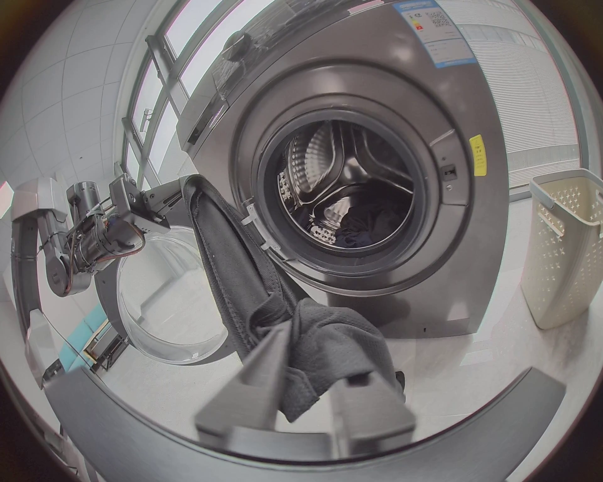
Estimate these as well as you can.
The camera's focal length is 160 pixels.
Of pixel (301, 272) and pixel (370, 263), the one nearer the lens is pixel (370, 263).
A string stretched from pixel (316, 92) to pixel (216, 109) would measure 202 millimetres.
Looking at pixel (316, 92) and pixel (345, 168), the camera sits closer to pixel (316, 92).
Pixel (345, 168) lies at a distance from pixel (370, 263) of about 326 millimetres.
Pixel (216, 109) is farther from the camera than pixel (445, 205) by 51 millimetres.
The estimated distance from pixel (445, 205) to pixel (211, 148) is 458 millimetres.
